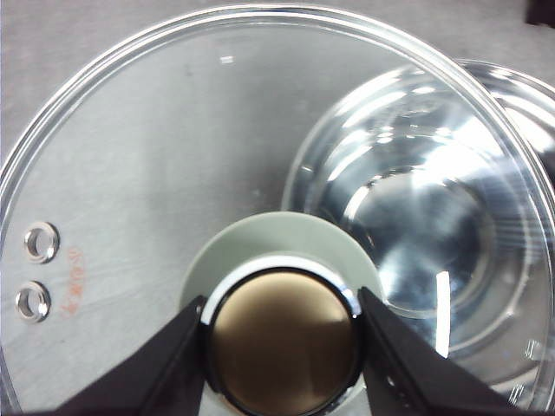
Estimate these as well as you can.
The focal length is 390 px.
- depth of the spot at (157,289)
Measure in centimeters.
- 39.5 centimeters
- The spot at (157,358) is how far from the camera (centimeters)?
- 7.1 centimeters
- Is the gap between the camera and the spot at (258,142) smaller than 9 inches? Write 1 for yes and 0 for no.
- 0
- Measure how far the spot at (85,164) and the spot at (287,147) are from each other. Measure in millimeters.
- 214 millimeters
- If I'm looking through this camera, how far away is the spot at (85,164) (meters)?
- 0.418 meters
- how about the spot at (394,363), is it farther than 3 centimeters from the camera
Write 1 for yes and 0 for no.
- 1
